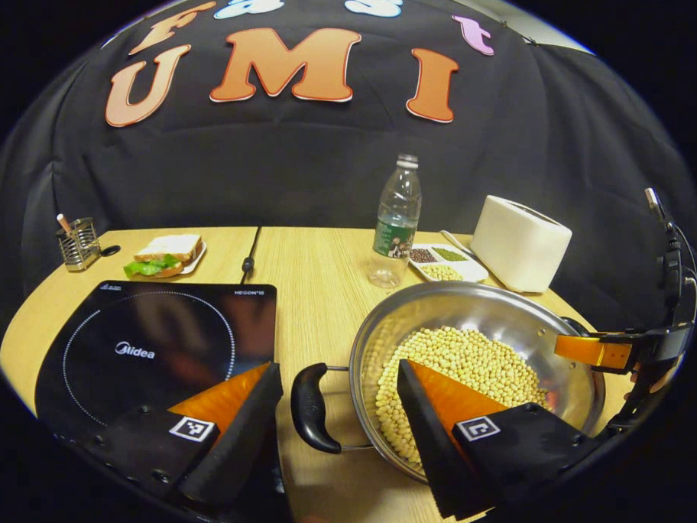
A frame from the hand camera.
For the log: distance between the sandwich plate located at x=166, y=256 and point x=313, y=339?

~0.286 m

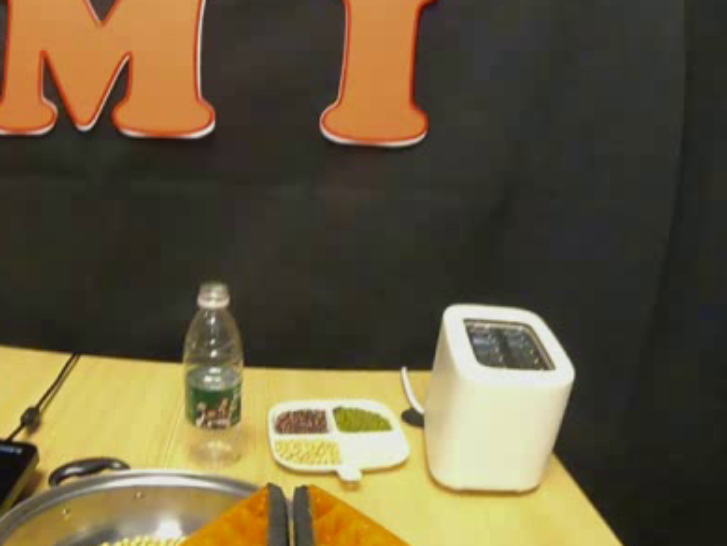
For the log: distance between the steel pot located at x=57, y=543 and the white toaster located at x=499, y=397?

~0.419 m

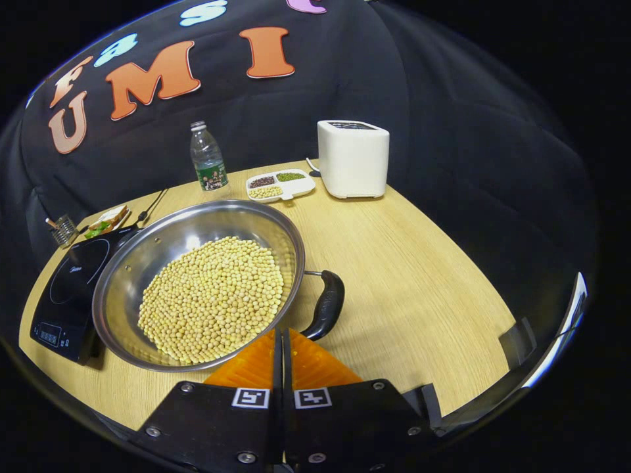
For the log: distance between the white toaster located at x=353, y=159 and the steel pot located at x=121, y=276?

~0.445 m

